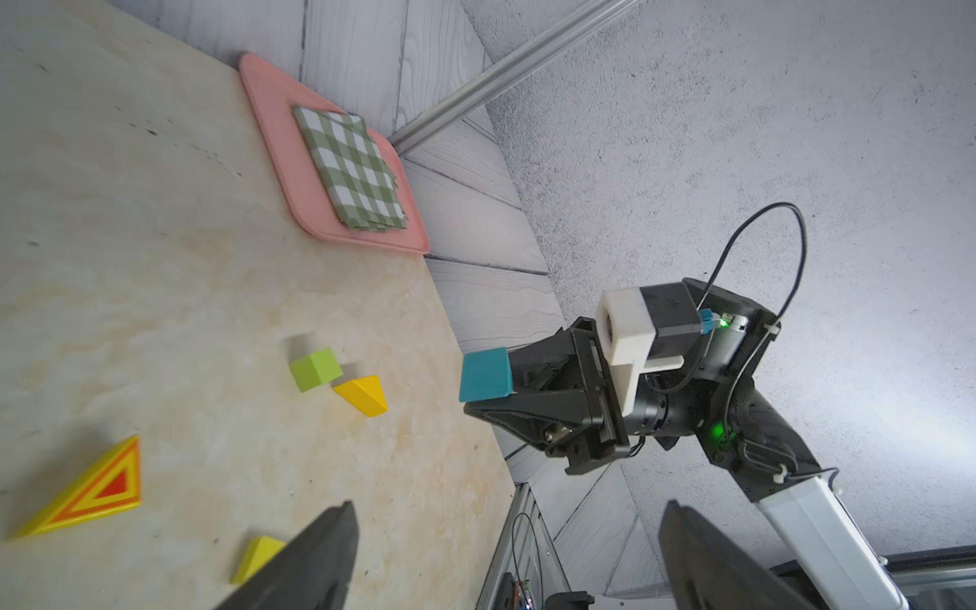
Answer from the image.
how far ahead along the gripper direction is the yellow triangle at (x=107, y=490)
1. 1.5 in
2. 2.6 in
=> 2
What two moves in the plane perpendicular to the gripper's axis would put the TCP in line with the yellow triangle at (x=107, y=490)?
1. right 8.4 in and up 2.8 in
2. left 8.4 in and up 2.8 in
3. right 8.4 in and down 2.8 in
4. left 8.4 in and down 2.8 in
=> 4
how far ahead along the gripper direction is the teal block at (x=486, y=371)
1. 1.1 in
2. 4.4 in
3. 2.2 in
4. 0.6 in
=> 2
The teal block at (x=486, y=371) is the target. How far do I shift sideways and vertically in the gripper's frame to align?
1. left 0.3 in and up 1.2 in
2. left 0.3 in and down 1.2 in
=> 2
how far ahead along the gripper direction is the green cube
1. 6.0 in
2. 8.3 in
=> 2
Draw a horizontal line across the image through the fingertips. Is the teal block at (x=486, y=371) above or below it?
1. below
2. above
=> 2
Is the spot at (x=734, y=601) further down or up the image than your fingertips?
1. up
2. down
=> 2
